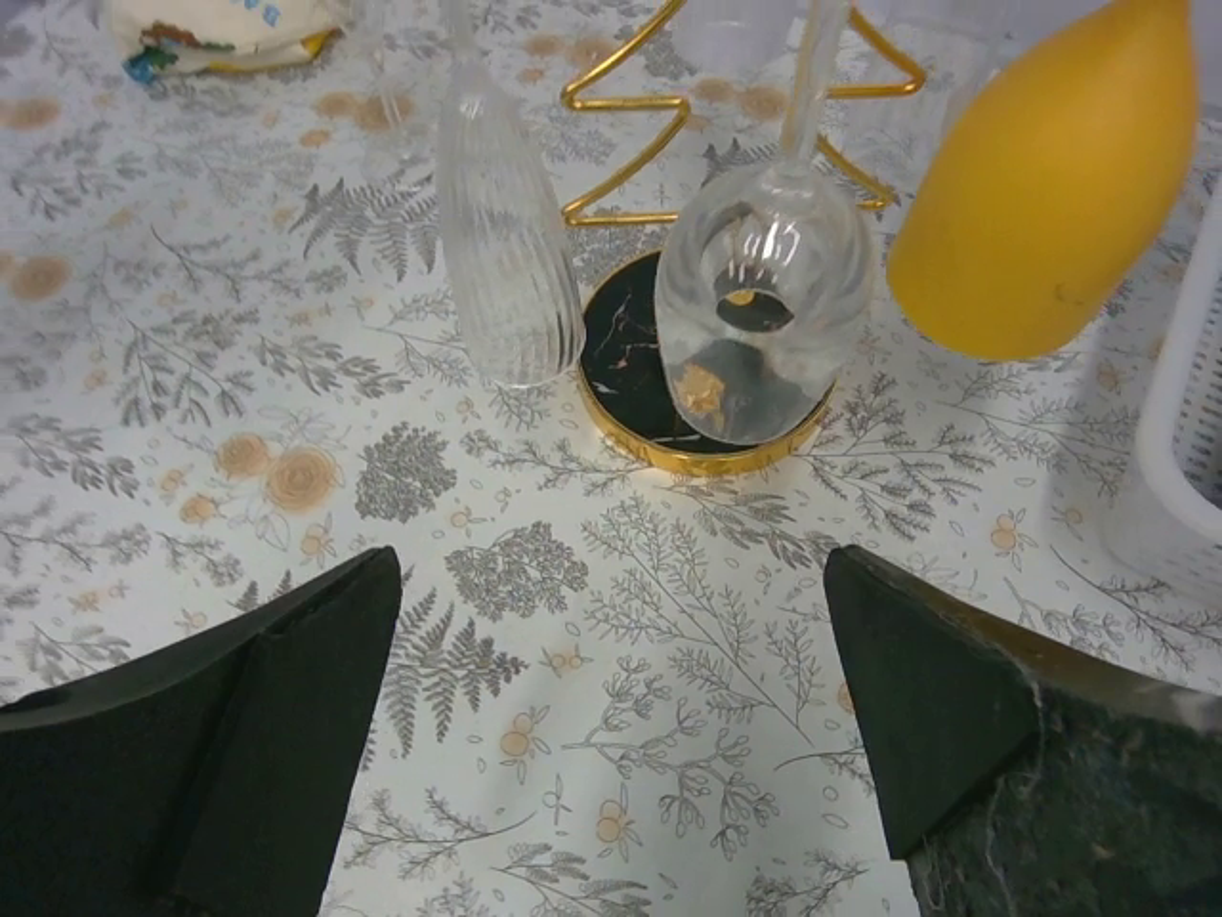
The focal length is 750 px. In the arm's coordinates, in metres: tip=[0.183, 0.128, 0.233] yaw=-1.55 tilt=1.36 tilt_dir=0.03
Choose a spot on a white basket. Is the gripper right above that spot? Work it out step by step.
White basket: pixel (1165, 526)
Going straight down, the gripper lands at: (637, 733)
Error right in the picture: about 0.224 m
Error up in the picture: about 0.069 m
Picture right, in the arm's axes = (cos(yaw), sin(yaw)) = (cos(-1.55), sin(-1.55)) = (0.021, -1.000)
Picture up, in the arm's axes = (-sin(yaw), cos(yaw)) = (1.000, 0.021)
Move = error right * picture right + error up * picture up = 0.224 * (0.021, -1.000) + 0.069 * (1.000, 0.021) = (0.074, -0.223) m
Target = tip + move = (0.183, 0.128) + (0.074, -0.223) = (0.257, -0.095) m
Length of the move = sqrt(0.074^2 + (-0.223)^2) = 0.235 m
Lined up (within 0.02 m)? 0.235 >= 0.02, so no
